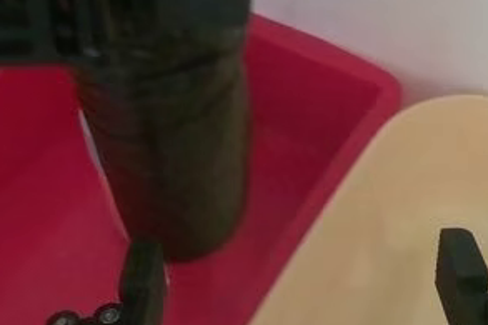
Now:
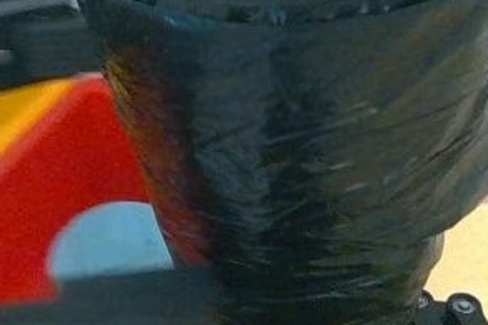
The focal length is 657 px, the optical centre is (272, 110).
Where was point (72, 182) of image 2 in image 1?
hidden
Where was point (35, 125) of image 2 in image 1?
hidden
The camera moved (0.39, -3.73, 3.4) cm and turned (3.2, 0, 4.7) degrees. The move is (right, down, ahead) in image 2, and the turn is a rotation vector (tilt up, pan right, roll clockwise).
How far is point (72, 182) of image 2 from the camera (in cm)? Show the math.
Same point in image 1: hidden, so can't triangulate
Depth by eye ≈ 33.5 cm
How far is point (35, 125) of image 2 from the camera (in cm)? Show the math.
Same point in image 1: hidden, so can't triangulate
Depth by eye ≈ 31.2 cm
